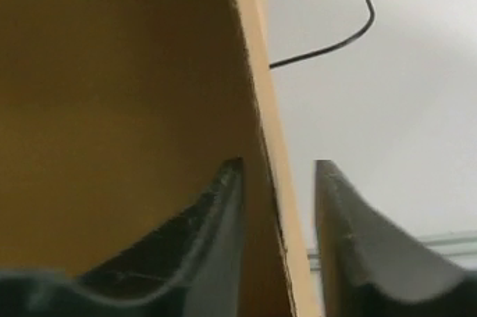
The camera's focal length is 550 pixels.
- is the plain brown paper box at (x=54, y=45) more right than the gripper fingers
Yes or no?
- No
- Distance the end effector must still advance to come level with the plain brown paper box at (x=54, y=45) in millimeters? A rough figure will do. Tell me briefly.
- About 44 mm, forward only.
